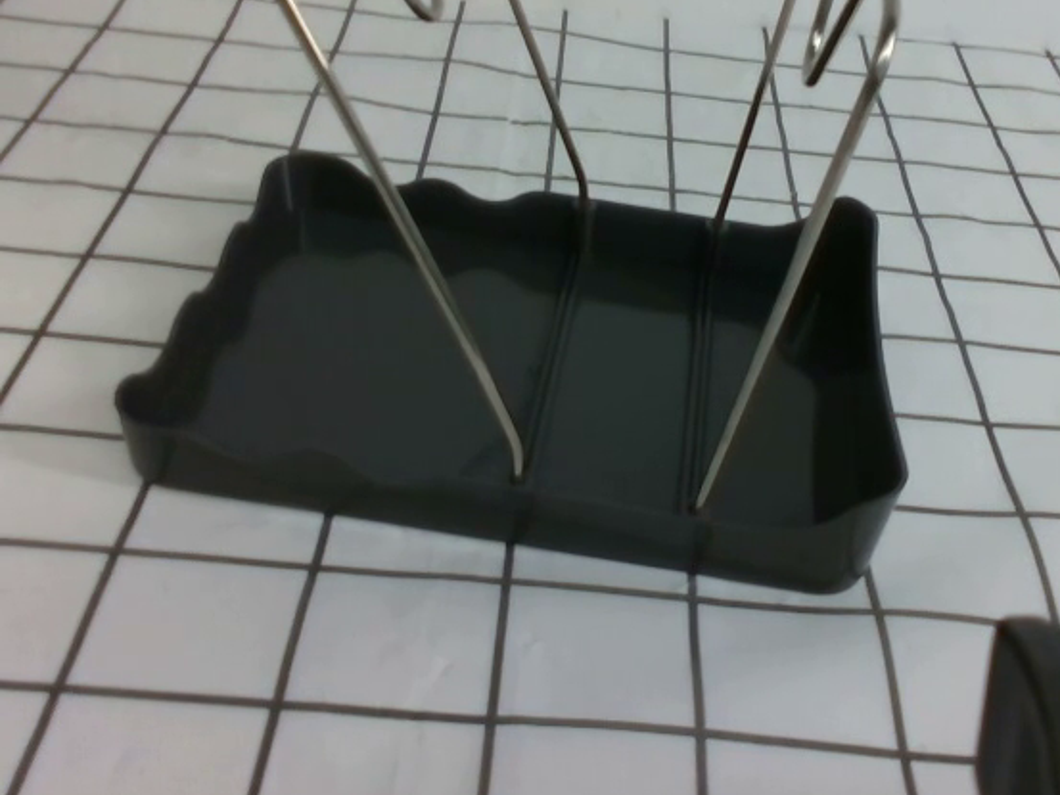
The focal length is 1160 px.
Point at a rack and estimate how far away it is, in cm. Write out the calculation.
Location: (386, 345)
Endpoints: (227, 247), (875, 247)
Size in pixels = 875 - 227 = 648 px
Physical size ≈ 22.4 cm
Distance from the camera = focal length · physical size / size in pixels = 1160 · 22.4 / 648 = 40.1 cm
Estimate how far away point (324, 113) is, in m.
0.47
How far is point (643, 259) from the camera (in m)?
0.42
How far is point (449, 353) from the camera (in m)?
0.38
